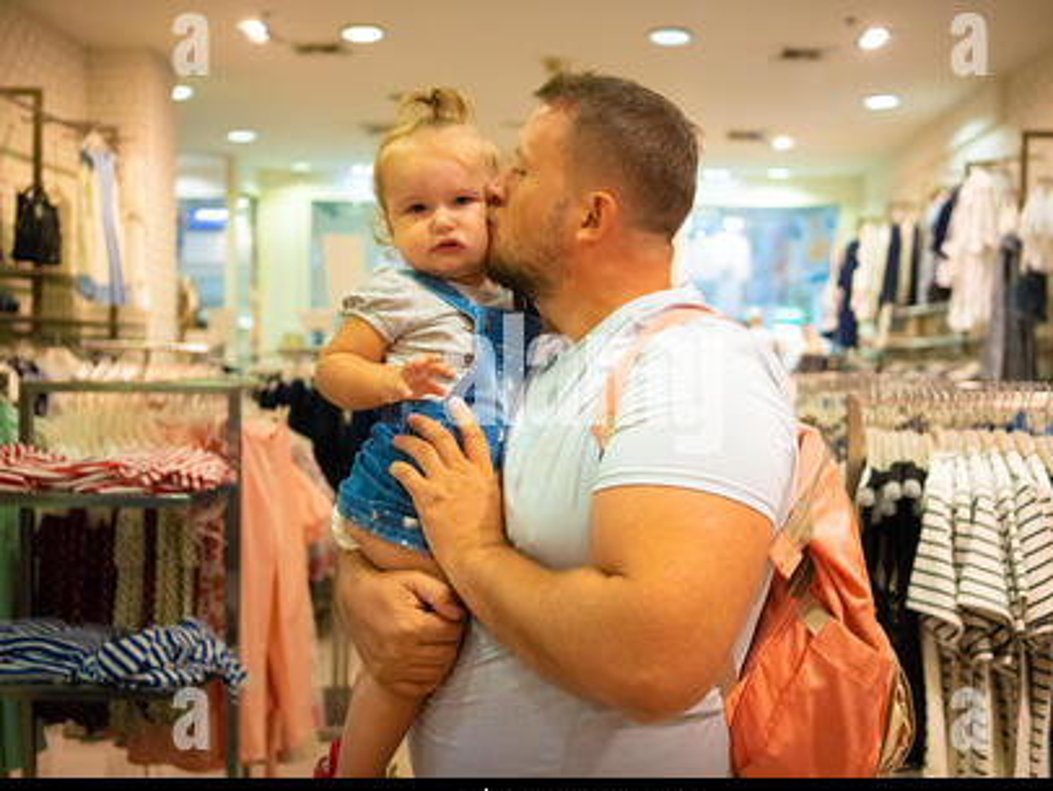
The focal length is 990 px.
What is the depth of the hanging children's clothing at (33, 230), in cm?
430.9
